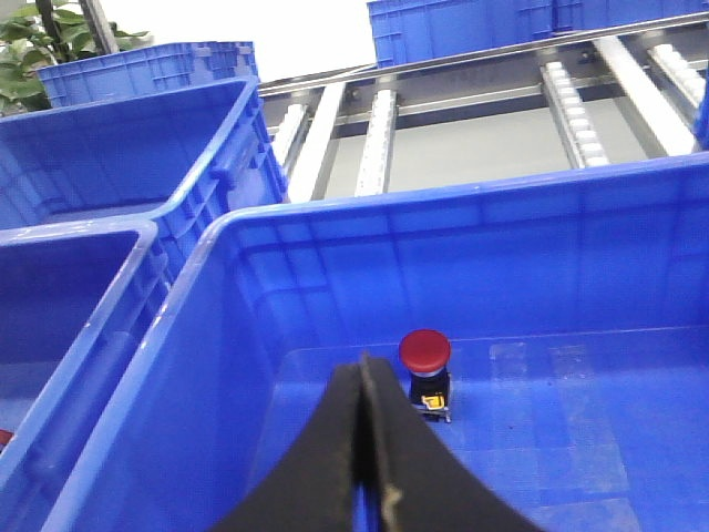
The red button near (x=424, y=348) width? 3.7 cm, roughly.
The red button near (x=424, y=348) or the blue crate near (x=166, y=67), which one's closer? The red button, I think.
